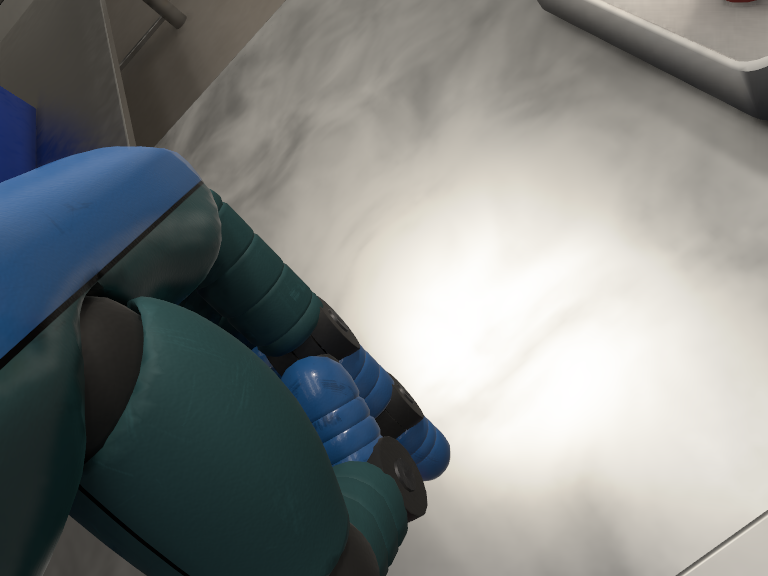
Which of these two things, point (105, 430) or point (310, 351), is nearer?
point (105, 430)

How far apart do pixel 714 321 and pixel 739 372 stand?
0.018 meters

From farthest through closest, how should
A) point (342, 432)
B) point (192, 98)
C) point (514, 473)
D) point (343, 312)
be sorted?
point (192, 98)
point (343, 312)
point (514, 473)
point (342, 432)

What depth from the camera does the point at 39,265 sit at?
0.078 meters

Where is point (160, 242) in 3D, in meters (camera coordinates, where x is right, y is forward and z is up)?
(-0.033, 0.105, 0.007)

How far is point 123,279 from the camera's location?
93 mm

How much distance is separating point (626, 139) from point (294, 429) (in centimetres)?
20.9

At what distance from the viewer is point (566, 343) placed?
238 millimetres

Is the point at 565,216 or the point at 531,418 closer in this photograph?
the point at 531,418

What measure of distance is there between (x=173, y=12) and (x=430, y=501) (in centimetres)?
312.7

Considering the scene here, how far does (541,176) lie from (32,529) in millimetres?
241

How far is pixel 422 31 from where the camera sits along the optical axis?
0.375m

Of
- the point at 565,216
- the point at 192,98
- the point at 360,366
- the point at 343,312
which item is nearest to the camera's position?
the point at 360,366

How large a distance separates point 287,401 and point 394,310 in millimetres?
202

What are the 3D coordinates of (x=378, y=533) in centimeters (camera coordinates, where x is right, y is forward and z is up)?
(-0.1, 11.5, -4.0)

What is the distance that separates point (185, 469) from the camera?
8.2 centimetres

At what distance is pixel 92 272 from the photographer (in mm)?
86

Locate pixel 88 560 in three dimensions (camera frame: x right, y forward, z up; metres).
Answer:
(-0.149, 0.354, -0.138)

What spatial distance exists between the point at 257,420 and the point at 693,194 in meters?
0.193

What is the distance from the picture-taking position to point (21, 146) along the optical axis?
181.8 centimetres

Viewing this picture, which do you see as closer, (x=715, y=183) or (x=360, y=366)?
(x=360, y=366)

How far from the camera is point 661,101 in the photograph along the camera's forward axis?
257mm

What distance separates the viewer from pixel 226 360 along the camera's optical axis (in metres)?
0.088
